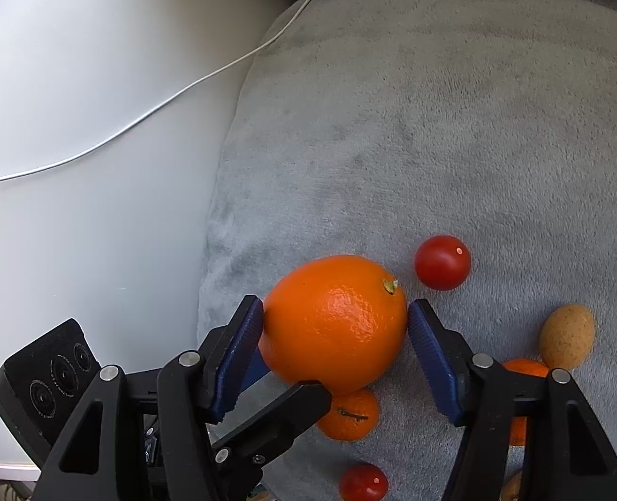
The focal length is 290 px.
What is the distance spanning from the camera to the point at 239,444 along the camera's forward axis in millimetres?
90

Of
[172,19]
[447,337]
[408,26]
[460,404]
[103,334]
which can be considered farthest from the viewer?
[103,334]

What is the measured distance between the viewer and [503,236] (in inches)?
4.07

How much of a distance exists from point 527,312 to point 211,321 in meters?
0.254

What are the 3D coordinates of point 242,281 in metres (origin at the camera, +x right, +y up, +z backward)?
(-0.053, -0.025, -0.227)

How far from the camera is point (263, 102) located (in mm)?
206

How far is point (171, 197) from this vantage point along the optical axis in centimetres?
24.0

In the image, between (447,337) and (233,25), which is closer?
(447,337)

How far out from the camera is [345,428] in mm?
132

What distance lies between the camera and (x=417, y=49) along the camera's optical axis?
0.120 m

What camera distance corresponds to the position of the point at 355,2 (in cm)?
14.1

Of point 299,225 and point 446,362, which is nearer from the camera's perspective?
point 446,362

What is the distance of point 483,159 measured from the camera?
106 mm

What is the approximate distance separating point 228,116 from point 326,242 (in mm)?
164

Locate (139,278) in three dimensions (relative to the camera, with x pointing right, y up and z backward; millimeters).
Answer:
(-163, -29, -244)

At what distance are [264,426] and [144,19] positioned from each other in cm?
27.8

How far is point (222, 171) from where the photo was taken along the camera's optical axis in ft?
0.817

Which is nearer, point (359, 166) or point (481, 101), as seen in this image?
point (481, 101)

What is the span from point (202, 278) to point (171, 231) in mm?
59

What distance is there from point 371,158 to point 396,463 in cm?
18.2

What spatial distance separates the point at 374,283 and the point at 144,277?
229mm

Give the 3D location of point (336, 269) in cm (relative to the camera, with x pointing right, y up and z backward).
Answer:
(1.1, -0.8, -11.6)

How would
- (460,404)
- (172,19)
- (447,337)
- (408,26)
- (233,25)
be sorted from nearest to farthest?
1. (460,404)
2. (447,337)
3. (408,26)
4. (172,19)
5. (233,25)
